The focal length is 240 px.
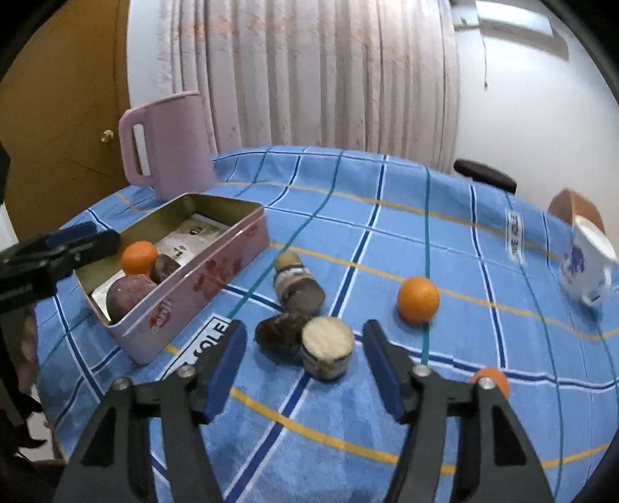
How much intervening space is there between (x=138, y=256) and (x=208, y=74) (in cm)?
99.5

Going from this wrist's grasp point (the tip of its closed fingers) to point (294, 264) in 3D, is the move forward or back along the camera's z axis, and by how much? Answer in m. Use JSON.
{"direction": "forward", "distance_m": 0.059}

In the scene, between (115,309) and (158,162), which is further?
(158,162)

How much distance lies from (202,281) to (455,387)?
18.9 cm

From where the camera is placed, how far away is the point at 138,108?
11.09 inches

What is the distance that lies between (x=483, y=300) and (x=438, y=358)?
9.3cm

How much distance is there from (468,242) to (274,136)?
1088 mm

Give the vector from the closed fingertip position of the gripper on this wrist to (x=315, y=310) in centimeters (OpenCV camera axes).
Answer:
(0.9, -0.1, 5.1)

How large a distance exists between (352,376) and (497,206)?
33.4 centimetres

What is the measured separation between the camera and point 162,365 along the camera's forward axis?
0.146 m

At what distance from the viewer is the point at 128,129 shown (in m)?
0.290

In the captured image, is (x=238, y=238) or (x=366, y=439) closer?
(x=366, y=439)

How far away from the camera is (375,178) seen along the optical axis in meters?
0.349

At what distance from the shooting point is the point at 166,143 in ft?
1.136

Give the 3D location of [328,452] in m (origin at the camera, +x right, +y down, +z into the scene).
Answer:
(0.015, 0.106, 0.102)

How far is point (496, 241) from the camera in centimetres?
25.7

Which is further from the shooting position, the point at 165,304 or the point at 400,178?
the point at 400,178

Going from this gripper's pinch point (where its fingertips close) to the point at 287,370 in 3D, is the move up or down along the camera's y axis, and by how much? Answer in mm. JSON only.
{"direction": "down", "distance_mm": 35}

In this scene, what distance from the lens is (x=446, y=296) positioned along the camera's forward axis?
0.193 m

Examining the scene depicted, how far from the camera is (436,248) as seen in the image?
0.252 metres

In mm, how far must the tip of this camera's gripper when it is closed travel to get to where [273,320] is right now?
25

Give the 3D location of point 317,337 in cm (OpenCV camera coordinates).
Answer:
(0.9, 4.4, 13.8)

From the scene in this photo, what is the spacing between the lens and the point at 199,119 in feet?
1.196

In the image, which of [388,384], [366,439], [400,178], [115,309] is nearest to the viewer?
[388,384]

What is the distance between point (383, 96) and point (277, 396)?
168.5cm

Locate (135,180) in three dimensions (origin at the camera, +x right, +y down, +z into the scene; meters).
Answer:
(-0.322, -0.163, 0.355)

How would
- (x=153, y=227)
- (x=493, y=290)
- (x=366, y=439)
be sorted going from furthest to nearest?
(x=153, y=227)
(x=493, y=290)
(x=366, y=439)
